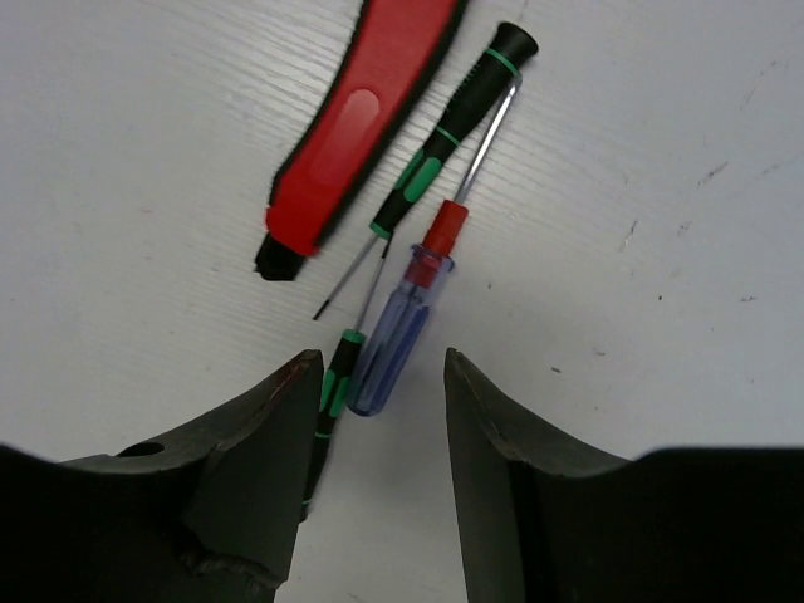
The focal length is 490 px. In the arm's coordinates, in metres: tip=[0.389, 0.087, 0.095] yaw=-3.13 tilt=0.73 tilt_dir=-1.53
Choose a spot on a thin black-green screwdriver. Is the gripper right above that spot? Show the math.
Thin black-green screwdriver: pixel (511, 47)
Going straight down, the gripper lands at: (393, 321)
Gap right in the image ~ 0.047 m
Gap up in the image ~ 0.111 m
Image right, in the arm's axes = (cos(yaw), sin(yaw)) = (cos(-3.13), sin(-3.13)) = (-1.000, -0.012)
Image up, in the arm's axes = (-sin(yaw), cos(yaw)) = (0.012, -1.000)
Move = gap right * image right + gap up * image up = 0.047 * (-1.000, -0.012) + 0.111 * (0.012, -1.000) = (-0.046, -0.112) m
New position = tip + move = (0.389, 0.087) + (-0.046, -0.112) = (0.343, -0.025) m
Length of the move = sqrt((-0.046)**2 + (-0.112)**2) = 0.121 m
Lined up (within 0.02 m)? 0.121 >= 0.02, so no
